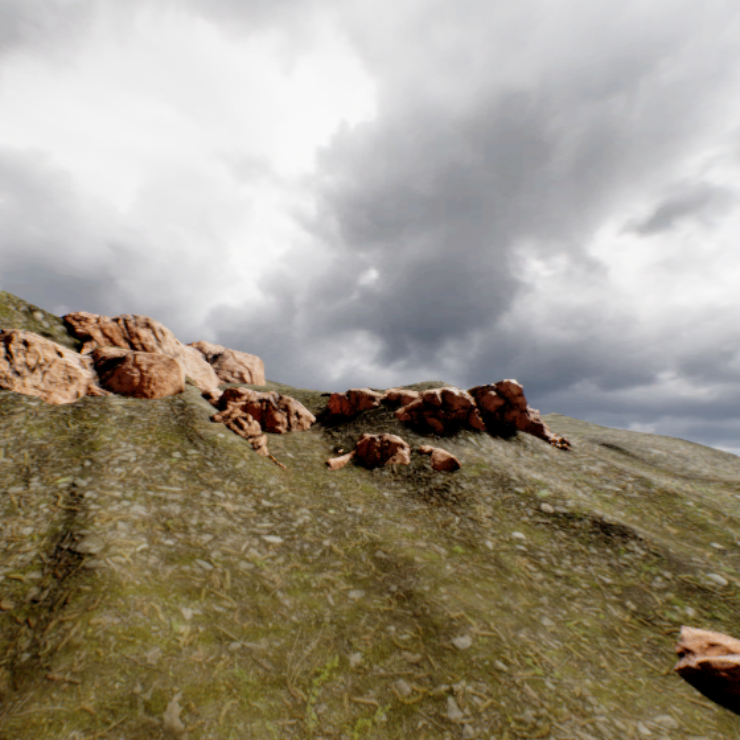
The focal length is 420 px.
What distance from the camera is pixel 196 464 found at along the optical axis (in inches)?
1507

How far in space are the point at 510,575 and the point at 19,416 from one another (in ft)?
149

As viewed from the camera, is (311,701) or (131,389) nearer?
(311,701)

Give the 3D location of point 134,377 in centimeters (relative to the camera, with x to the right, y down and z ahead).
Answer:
(-2856, 107, 5043)

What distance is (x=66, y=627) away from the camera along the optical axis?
20099 millimetres

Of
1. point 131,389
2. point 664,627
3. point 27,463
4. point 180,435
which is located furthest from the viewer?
point 131,389

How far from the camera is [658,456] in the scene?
2876 inches

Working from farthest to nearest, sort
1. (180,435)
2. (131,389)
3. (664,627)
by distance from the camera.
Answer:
(131,389)
(180,435)
(664,627)

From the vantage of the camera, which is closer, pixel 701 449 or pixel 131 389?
pixel 131 389

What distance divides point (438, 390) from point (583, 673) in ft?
122

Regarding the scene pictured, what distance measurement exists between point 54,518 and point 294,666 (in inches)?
746

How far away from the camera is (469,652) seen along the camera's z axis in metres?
23.3

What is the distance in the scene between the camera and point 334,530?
113 feet

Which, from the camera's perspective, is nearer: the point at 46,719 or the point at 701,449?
the point at 46,719

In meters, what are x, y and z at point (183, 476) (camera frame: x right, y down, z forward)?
(-16.20, 9.32, 36.02)

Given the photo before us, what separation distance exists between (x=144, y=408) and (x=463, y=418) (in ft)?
126

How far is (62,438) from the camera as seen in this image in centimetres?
3730

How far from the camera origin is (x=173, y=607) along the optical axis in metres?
23.0

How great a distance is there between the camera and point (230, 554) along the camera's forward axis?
28.8 m

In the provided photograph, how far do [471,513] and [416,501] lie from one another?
5110 mm

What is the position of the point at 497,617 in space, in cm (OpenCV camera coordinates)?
(788, 1547, 2618)

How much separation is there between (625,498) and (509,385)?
21179 mm

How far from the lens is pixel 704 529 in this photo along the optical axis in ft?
134
